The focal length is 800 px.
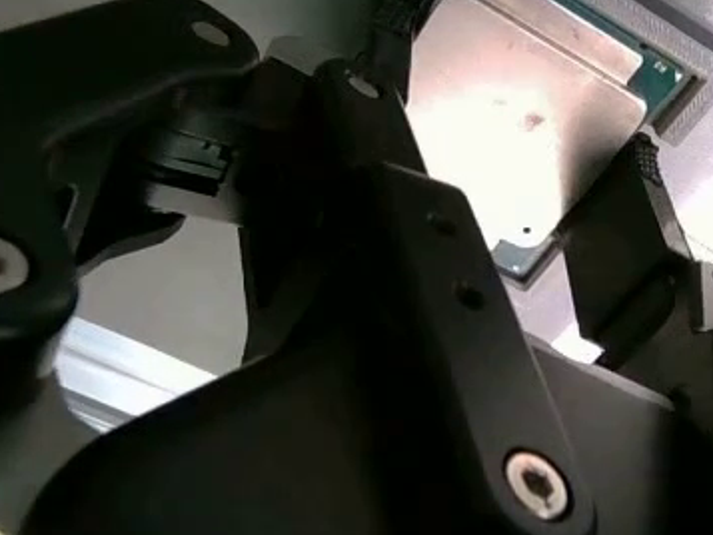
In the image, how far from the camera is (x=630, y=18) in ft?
0.42

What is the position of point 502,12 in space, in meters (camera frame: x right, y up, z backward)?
(0.024, 0.041, -0.128)

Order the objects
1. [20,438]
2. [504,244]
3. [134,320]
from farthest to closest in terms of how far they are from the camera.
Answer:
1. [134,320]
2. [504,244]
3. [20,438]

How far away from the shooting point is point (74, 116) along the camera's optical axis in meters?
0.09

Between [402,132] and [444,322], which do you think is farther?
[402,132]

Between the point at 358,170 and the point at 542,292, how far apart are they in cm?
9.0

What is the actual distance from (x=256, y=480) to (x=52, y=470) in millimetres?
17

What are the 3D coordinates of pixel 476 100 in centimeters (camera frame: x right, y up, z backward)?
(2.1, 2.9, -13.7)

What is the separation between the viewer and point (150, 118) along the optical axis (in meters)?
0.10

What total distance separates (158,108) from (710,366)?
0.253ft

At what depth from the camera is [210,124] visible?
11.1cm

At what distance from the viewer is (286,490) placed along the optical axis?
0.224 ft

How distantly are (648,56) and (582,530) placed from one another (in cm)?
9.3

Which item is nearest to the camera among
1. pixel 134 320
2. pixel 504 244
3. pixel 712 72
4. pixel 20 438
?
pixel 20 438

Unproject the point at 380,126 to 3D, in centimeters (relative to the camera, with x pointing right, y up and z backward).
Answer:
(0.3, 1.9, -11.0)

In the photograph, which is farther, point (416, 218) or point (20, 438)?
point (416, 218)

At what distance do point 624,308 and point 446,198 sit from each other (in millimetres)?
52

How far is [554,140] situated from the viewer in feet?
0.46

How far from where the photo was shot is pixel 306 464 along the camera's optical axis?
7.1cm

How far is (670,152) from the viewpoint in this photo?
0.15 metres

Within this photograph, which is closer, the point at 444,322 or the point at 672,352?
the point at 444,322

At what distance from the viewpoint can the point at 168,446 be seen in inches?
2.65
